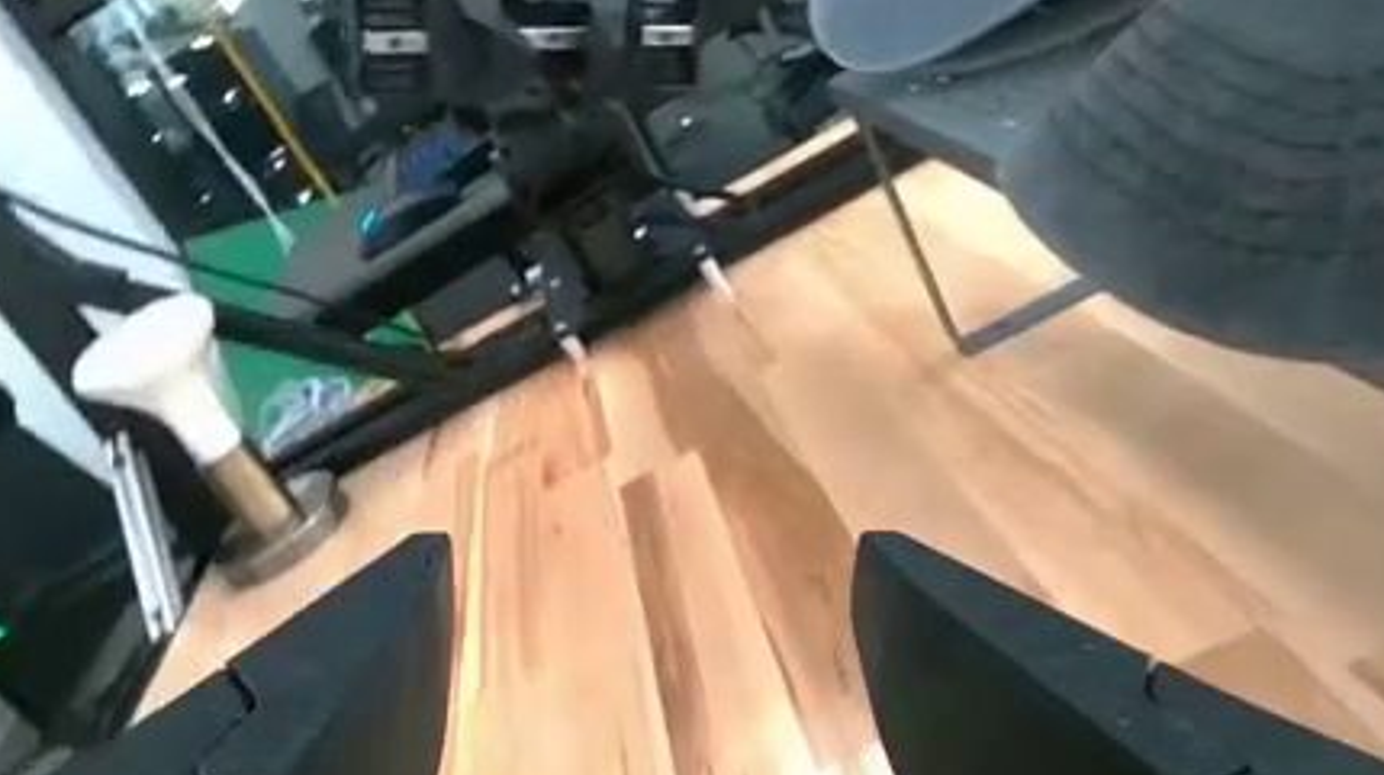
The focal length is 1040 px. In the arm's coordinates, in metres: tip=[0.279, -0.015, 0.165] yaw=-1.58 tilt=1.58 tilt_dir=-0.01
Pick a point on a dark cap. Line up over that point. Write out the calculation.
Dark cap: pixel (1356, 104)
Where the gripper would land: below the picture
Error right in the picture ≈ 0.107 m
Error up in the picture ≈ 0.052 m
Picture right, in the arm's axes = (cos(yaw), sin(yaw)) = (cos(-1.58), sin(-1.58)) = (-0.009, -1.000)
Picture up, in the arm's axes = (-sin(yaw), cos(yaw)) = (1.000, -0.009)
Move = error right · picture right + error up · picture up = 0.107 · (-0.009, -1.000) + 0.052 · (1.000, -0.009) = (0.051, -0.107) m
Goal = tip + move = (0.279, -0.015) + (0.051, -0.107) = (0.330, -0.122) m
Distance to move = √(0.051² + (-0.107)²) = 0.119 m
Lined up before moving (within 0.02 m)? 0.119 ≥ 0.02, so no
